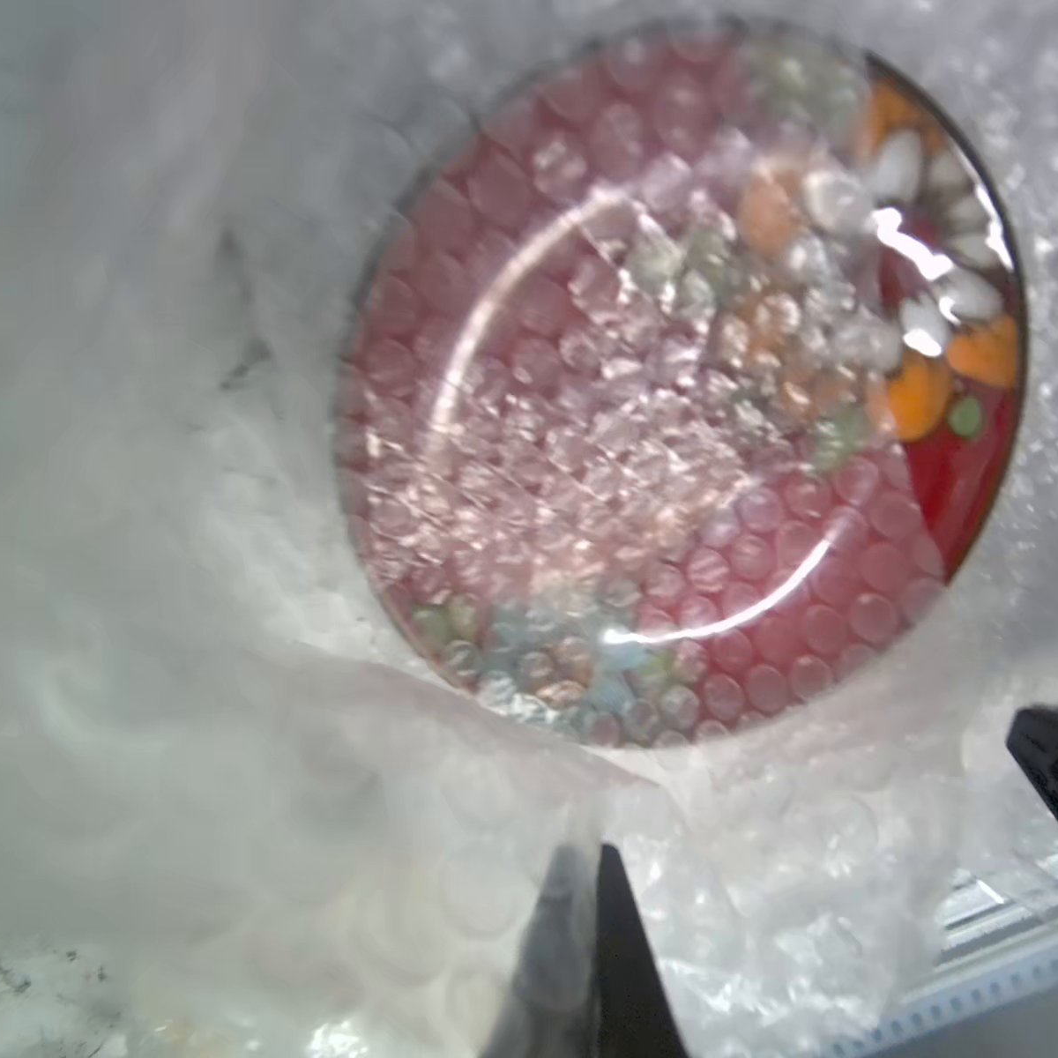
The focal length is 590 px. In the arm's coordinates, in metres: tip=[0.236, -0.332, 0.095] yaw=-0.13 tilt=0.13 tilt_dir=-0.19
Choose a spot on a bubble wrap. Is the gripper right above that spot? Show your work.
Bubble wrap: at (126, 714)
Spot straight below the gripper: (538, 631)
Gap right in the image ~ -0.121 m
Gap up in the image ~ -0.034 m
Image right, in the arm's axes = (cos(yaw), sin(yaw)) = (cos(-0.13), sin(-0.13)) = (0.992, -0.130)
Image up, in the arm's axes = (-sin(yaw), cos(yaw)) = (0.130, 0.992)
Move = gap right * image right + gap up * image up = -0.121 * (0.992, -0.130) + (-0.034) * (0.130, 0.992) = (-0.124, -0.018) m
New position = tip + move = (0.236, -0.332) + (-0.124, -0.018) = (0.112, -0.350) m
Length of the move = sqrt((-0.124)**2 + (-0.018)**2) = 0.125 m
Lined up (within 0.02 m)? 0.125 >= 0.02, so no
